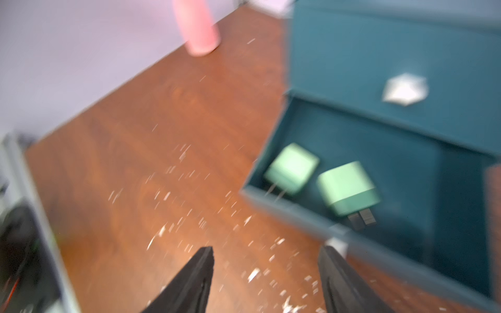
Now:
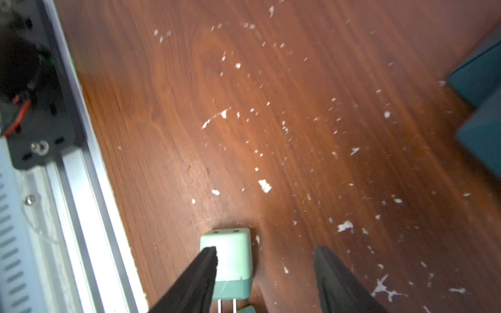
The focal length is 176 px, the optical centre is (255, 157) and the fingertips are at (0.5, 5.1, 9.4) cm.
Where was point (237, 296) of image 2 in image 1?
out of view
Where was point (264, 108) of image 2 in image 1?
[187, 217]
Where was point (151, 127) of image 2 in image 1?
[112, 262]
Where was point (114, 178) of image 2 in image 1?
out of view
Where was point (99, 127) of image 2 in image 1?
[73, 278]
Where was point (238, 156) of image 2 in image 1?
[175, 256]
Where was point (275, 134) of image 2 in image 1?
[197, 229]
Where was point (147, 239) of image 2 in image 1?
out of view
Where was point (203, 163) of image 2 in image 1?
[152, 272]
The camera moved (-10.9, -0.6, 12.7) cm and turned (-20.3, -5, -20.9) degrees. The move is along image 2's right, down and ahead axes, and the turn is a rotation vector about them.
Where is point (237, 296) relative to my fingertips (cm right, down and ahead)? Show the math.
In image 1: out of view, so can't triangulate
Estimated depth ≈ 13.8 cm
Right of the camera ≈ -1.4 cm
Down from the camera ≈ 10.2 cm
From the fingertips = (right, down, depth) − fingertips = (-1.4, 10.2, 13.8) − (0.5, 5.1, 9.4) = (-1.9, 5.1, 4.4) cm
Is that point where the fingertips would close? no
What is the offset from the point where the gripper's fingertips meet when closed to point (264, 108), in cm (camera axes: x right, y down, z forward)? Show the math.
In image 1: (187, 217)
Lens distortion: small
Without the rotation = (187, 217) rotated by (20.3, 5, 20.9) degrees = (201, 130)
Parallax in x = 201 − 264 = -63 px
Pixels from centre = 201 − 255 = -54 px
Depth = (focal length × move right − pixels from centre × move ahead) ÷ parallax = (176 × (-10.9) − (-54) × 12.7) ÷ (-63) = (-1918.4 − (-685.8)) ÷ (-63) = -1232.6 ÷ (-63) = 19.6 cm
Right of the camera ≈ 0.9 cm
Down from the camera ≈ -5.0 cm
From the fingertips = (right, down, depth) − fingertips = (0.9, -5.0, 19.6) − (0.5, 5.1, 9.4) = (0.4, -10.1, 10.2) cm
Is that point where the fingertips would close? no
